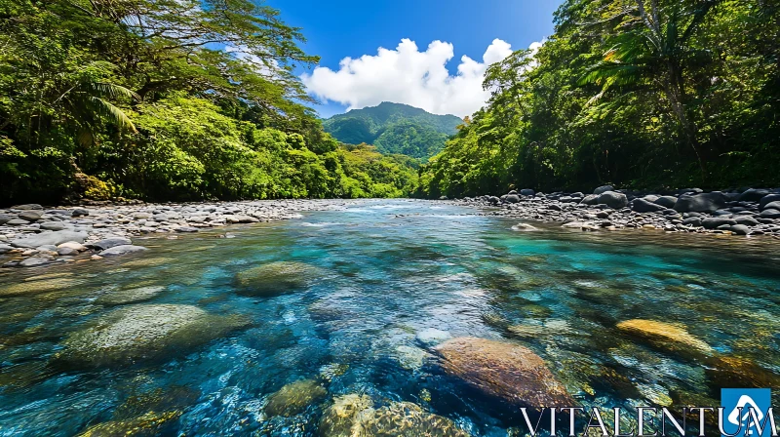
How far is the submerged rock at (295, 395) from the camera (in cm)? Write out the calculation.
Edge pixels: (266, 415), (318, 382)
Real size ~ 30.7 cm
Size in pixels = sqrt((318 - 266)**2 + (415 - 382)**2) = 62 px
Focal length ~ 310 px
Depth = focal length * real size / size in pixels = 310 * 30.7 / 62 = 153.5 cm
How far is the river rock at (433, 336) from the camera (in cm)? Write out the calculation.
Edge pixels: (422, 342), (447, 331)
Real size ~ 20.0 cm
Size in pixels = sqrt((447 - 422)**2 + (342 - 331)**2) = 27 px
Depth = focal length * real size / size in pixels = 310 * 20.0 / 27 = 229.6 cm
